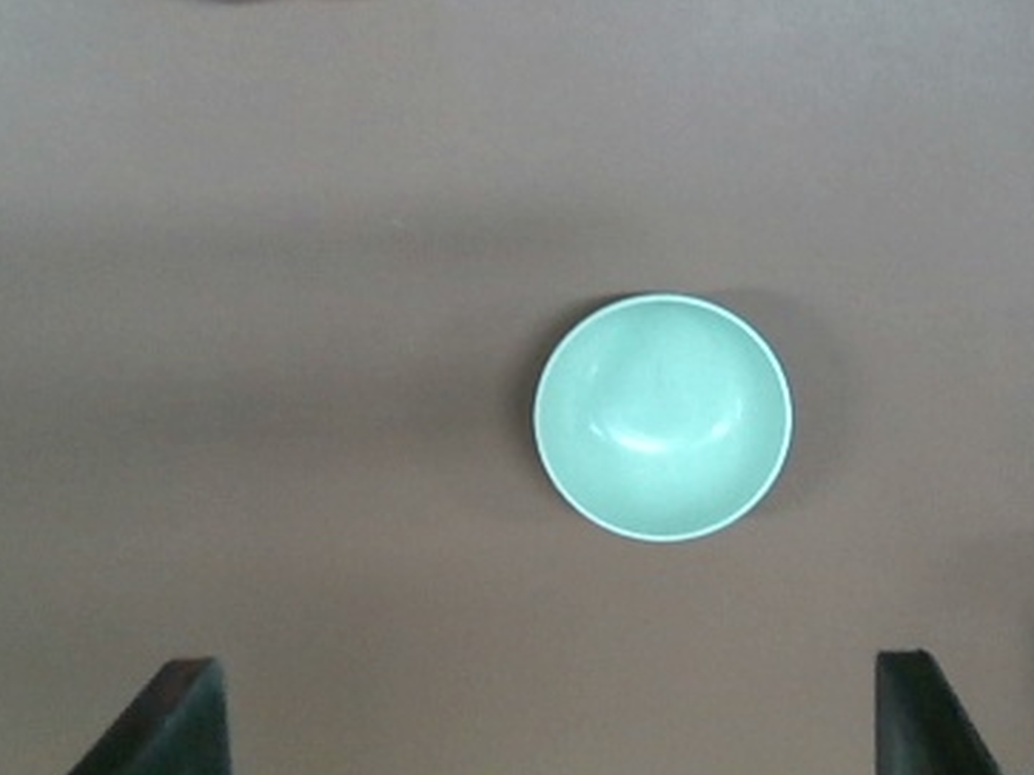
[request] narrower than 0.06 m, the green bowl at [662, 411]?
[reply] No
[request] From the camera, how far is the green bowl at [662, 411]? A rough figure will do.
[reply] Roughly 63 cm.
